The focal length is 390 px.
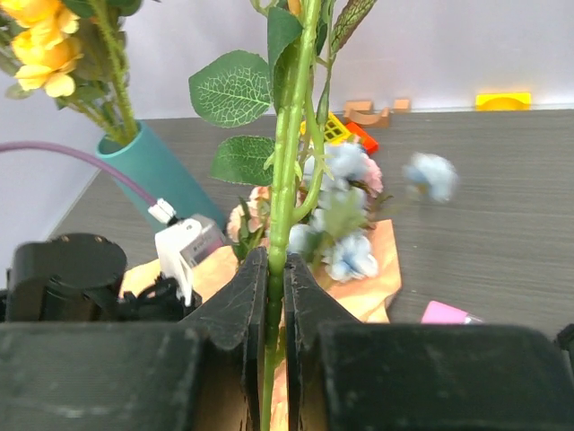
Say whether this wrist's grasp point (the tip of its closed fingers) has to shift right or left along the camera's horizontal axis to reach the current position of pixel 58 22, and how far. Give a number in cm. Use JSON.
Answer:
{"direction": "left", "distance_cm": 20.3}

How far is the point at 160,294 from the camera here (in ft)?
1.12

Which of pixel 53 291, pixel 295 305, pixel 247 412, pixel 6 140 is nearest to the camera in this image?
pixel 247 412

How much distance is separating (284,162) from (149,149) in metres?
0.40

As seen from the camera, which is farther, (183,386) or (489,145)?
(489,145)

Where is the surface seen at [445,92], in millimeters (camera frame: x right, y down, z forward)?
(263, -203, 643)

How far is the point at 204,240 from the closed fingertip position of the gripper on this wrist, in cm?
20.2

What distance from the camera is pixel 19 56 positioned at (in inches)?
14.67

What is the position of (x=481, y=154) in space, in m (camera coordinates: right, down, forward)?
(0.285, -0.089, 0.569)

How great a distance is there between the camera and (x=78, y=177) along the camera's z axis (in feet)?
2.77

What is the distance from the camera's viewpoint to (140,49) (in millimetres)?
781

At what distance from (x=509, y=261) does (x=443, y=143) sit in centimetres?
22.0

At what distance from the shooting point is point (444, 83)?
2.067 feet

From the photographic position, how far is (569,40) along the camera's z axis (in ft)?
1.72

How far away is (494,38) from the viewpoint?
0.55m

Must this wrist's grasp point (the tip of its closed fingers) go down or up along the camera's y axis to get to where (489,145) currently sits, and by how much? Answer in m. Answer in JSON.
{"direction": "up", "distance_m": 0.122}

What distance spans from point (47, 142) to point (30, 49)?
0.50 meters

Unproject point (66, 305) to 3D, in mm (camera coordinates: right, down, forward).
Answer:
(-143, 59, 249)

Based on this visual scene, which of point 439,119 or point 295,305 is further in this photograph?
point 439,119

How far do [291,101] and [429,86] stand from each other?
0.60 m

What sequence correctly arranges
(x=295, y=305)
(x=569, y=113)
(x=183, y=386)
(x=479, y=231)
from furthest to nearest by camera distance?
(x=569, y=113)
(x=479, y=231)
(x=295, y=305)
(x=183, y=386)

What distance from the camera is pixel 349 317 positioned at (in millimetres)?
84

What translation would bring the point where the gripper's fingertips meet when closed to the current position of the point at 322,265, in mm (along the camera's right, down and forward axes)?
(47, 43, 319)

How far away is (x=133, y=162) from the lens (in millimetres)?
472

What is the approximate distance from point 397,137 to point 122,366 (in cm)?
65.4

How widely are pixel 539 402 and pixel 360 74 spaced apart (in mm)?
694

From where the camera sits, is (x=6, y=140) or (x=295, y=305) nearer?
(x=295, y=305)
